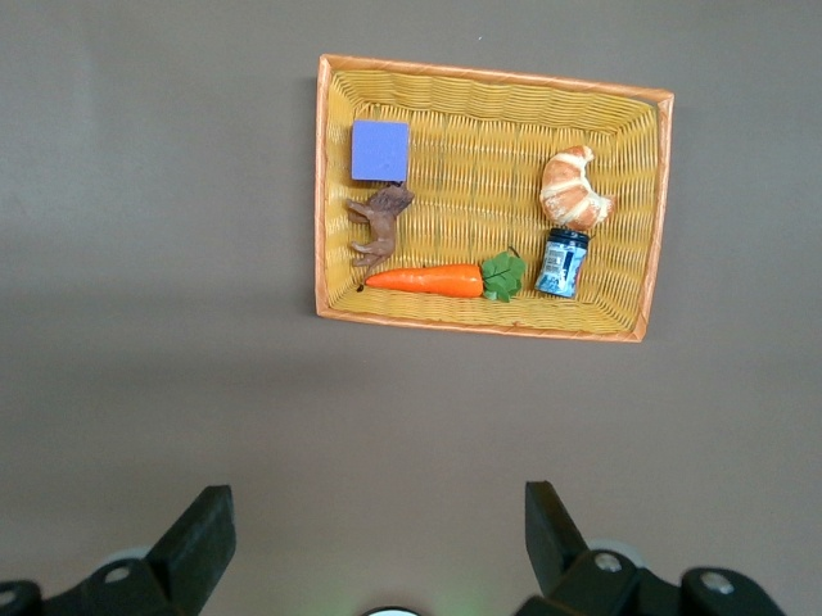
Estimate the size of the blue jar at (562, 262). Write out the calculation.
Actual size ≈ 7.8 cm
Edge pixels: (554, 294), (571, 231)
Size in pixels = √((571 − 554)² + (294 − 231)²) = 65 px
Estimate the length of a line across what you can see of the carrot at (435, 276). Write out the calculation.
Actual size ≈ 18.1 cm
Edge pixels: (370, 276), (520, 276)
Size in pixels = 520 − 370 = 150 px
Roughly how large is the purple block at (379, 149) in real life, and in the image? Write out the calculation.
Actual size ≈ 6.2 cm
Edge pixels: (378, 180), (381, 121)
Size in pixels = √((381 − 378)² + (180 − 121)²) = 59 px
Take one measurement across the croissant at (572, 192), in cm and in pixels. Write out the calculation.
Actual size ≈ 9.5 cm
Edge pixels: (557, 154), (587, 229)
Size in pixels = √((587 − 557)² + (229 − 154)²) = 81 px
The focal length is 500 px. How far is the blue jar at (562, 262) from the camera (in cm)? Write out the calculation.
Distance from the camera = focal length × actual size ÷ size in pixels = 500 × 7.8 ÷ 65 = 60.0 cm
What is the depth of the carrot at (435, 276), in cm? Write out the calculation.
Distance from the camera = focal length × actual size ÷ size in pixels = 500 × 18.1 ÷ 150 = 60.3 cm
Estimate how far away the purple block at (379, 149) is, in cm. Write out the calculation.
Distance from the camera = focal length × actual size ÷ size in pixels = 500 × 6.2 ÷ 59 = 52.5 cm
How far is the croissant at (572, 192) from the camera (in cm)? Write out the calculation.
Distance from the camera = focal length × actual size ÷ size in pixels = 500 × 9.5 ÷ 81 = 58.6 cm
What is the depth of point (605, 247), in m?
0.631
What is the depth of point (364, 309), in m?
0.581
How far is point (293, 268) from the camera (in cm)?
62.1
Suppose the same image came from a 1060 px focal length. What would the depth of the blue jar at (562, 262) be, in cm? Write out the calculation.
Distance from the camera = focal length × actual size ÷ size in pixels = 1060 × 7.8 ÷ 65 = 127.2 cm
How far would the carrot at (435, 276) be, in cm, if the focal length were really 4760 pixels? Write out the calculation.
Distance from the camera = focal length × actual size ÷ size in pixels = 4760 × 18.1 ÷ 150 = 574.4 cm
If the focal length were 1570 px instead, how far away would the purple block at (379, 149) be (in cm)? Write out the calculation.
Distance from the camera = focal length × actual size ÷ size in pixels = 1570 × 6.2 ÷ 59 = 165.0 cm
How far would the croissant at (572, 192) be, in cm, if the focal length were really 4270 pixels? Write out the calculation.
Distance from the camera = focal length × actual size ÷ size in pixels = 4270 × 9.5 ÷ 81 = 500.8 cm
